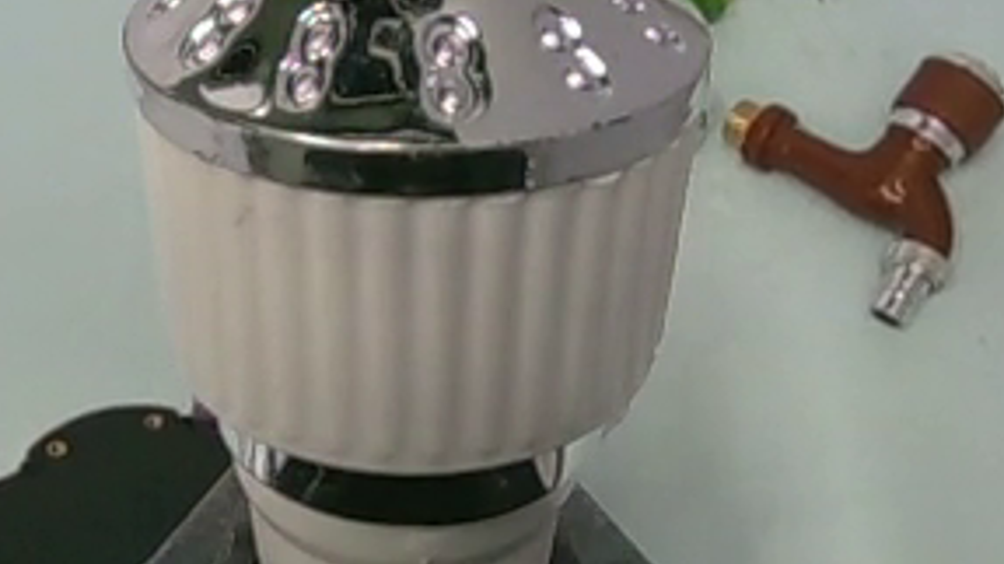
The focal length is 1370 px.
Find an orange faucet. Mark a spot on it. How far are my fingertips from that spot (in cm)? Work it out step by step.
Where the fingertips would meet: at (403, 483), depth ≈ 14.9 cm
Orange faucet: at (946, 110), depth ≈ 50.9 cm
Ahead = object depth - fingertip depth = 50.9 - 14.9 = 36.0 cm
Right of the fingertips ≈ 20.0 cm
Down from the fingertips ≈ -9.8 cm
Distance = √(ahead² + right² + down²) = √(36.0² + 20.0² + (-9.8)²) = 42.3 cm
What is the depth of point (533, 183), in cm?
8.8
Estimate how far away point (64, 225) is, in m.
0.69
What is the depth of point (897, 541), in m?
0.47
